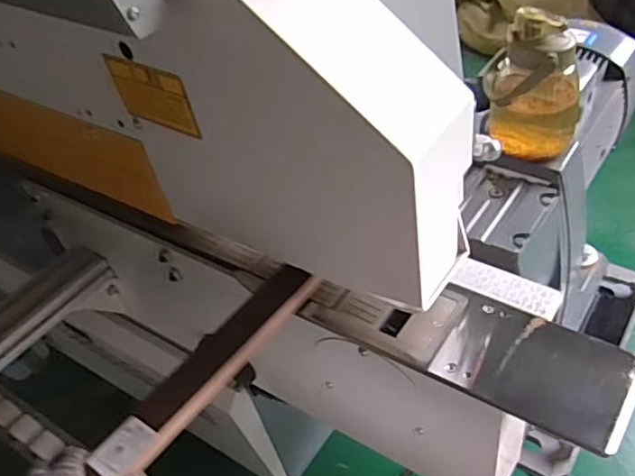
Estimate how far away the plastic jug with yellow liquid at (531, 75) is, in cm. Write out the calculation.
Edges: (528, 6), (533, 161)
Real size ≈ 21.2 cm
Apparent size = √((533 − 528)² + (161 − 6)²) = 155 px
Focal length ≈ 600 px
Depth = focal length × real size / apparent size = 600 × 21.2 / 155 = 82.1 cm
